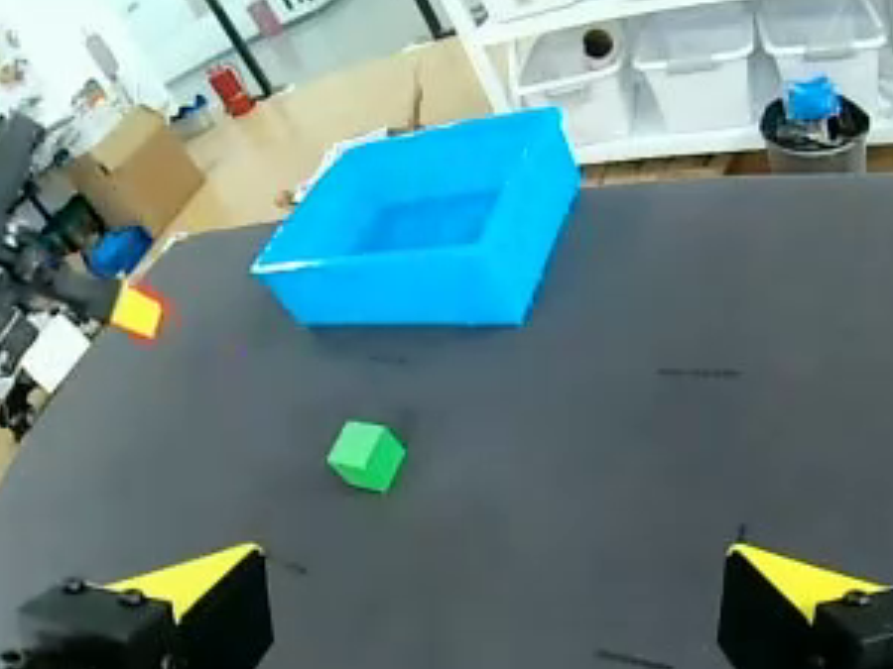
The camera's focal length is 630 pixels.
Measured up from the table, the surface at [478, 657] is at 0 mm.
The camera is 274 mm above the table.
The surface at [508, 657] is 0 mm above the table.
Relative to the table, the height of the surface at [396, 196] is 15 mm.
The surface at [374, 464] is 19 mm above the table.
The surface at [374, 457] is 22 mm above the table.
